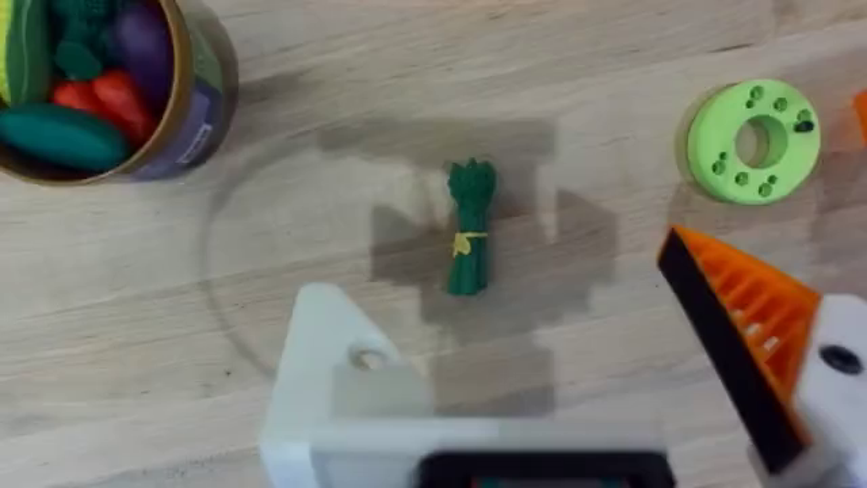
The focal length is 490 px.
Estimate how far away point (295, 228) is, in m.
0.384
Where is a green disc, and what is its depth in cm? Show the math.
Pixel: (763, 103)
Edges: (688, 142), (820, 142)
Apparent size = 820 - 688 = 132 px
Physical size ~ 9.7 cm
Distance from the camera = focal length * physical size / apparent size = 490 * 9.7 / 132 = 36.0 cm
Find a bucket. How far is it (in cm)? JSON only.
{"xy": [179, 144], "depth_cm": 31.5}
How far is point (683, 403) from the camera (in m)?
0.387
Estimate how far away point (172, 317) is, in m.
0.383
